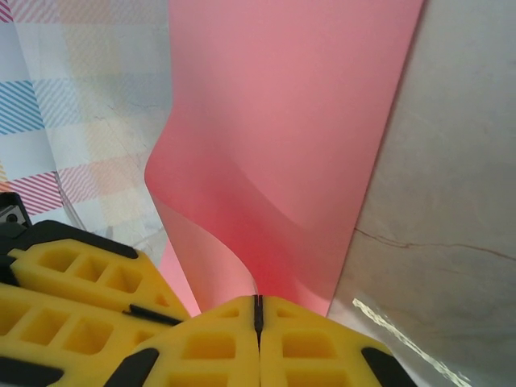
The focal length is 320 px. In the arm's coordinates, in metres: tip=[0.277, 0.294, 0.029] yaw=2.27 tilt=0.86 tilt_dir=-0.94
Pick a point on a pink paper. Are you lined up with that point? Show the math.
Pink paper: pixel (264, 153)
Going straight down, the gripper lands at: (304, 284)
Offset right in the image: about -0.019 m
Offset up in the image: about 0.041 m
Image right, in the arm's axes = (cos(yaw), sin(yaw)) = (cos(2.27), sin(2.27)) = (-0.644, 0.765)
Image up, in the arm's axes = (-sin(yaw), cos(yaw)) = (-0.765, -0.644)
Move = offset right * image right + offset up * image up = -0.019 * (-0.644, 0.765) + 0.041 * (-0.765, -0.644) = (-0.019, -0.041) m
Goal = tip + move = (0.277, 0.294) + (-0.019, -0.041) = (0.258, 0.253) m
Distance to move = sqrt((-0.019)^2 + (-0.041)^2) = 0.045 m
Lined up (within 0.02 m)? 0.045 >= 0.02, so no
